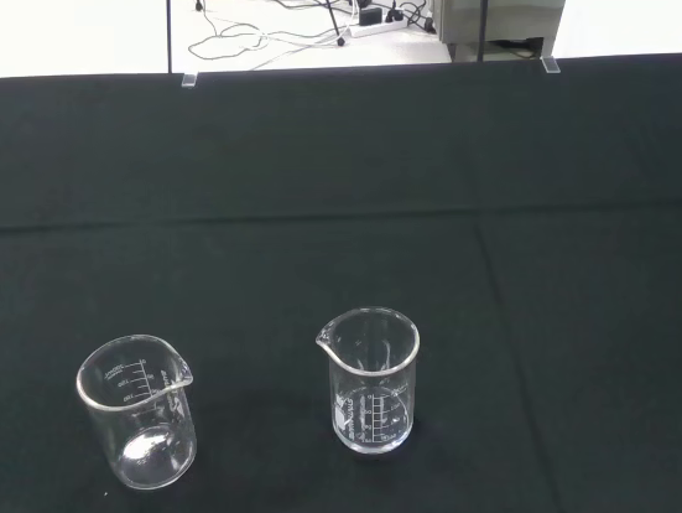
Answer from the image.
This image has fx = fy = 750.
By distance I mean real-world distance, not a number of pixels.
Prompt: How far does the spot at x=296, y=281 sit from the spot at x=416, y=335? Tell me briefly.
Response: 21.6 centimeters

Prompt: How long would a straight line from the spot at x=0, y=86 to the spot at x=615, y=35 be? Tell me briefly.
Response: Around 137.9 centimeters.

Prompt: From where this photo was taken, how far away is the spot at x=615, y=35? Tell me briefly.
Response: That's 179.5 centimeters.

